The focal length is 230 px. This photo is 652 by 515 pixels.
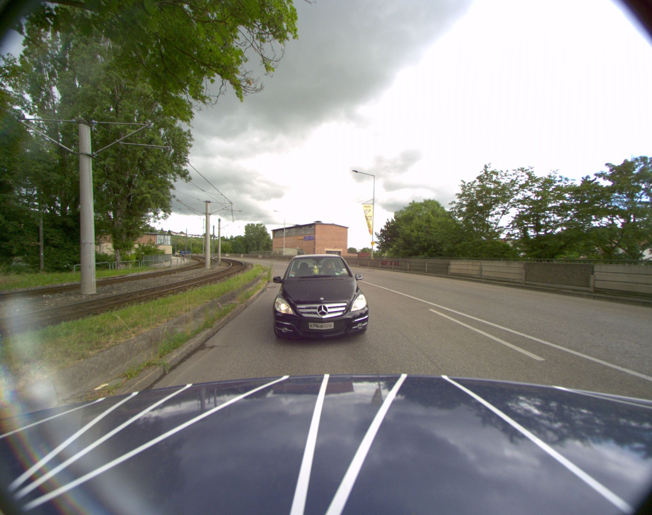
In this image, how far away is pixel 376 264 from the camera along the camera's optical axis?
73.4 ft

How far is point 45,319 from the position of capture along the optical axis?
6.26m

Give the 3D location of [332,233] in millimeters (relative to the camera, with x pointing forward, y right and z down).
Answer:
(58258, 1454, -6775)

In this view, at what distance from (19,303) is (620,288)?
61.2ft

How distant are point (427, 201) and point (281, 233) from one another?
42562mm

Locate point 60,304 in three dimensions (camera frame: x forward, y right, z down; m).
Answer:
(7.72, -8.99, 1.51)

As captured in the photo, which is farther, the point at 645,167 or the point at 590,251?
the point at 590,251

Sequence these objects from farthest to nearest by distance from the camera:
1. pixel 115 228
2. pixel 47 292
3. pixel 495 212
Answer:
pixel 115 228, pixel 495 212, pixel 47 292

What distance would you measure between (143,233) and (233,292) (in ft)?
67.1

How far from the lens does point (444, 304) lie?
7292mm

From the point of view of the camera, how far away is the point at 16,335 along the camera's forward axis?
4.57m

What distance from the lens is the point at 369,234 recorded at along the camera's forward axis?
2616 cm

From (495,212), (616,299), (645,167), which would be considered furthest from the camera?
(495,212)

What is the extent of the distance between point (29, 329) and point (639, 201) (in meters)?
23.6

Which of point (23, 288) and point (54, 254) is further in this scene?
point (54, 254)

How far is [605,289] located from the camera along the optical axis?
6914 mm

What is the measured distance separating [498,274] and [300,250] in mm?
50670

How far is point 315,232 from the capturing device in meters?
55.4

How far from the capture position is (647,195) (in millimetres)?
11085

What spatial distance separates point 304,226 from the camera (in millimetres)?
59123

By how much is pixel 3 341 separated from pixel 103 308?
137 inches

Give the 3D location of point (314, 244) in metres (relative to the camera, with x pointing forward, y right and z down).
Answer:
(55.58, -3.23, -3.88)

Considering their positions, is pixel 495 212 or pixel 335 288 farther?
pixel 495 212
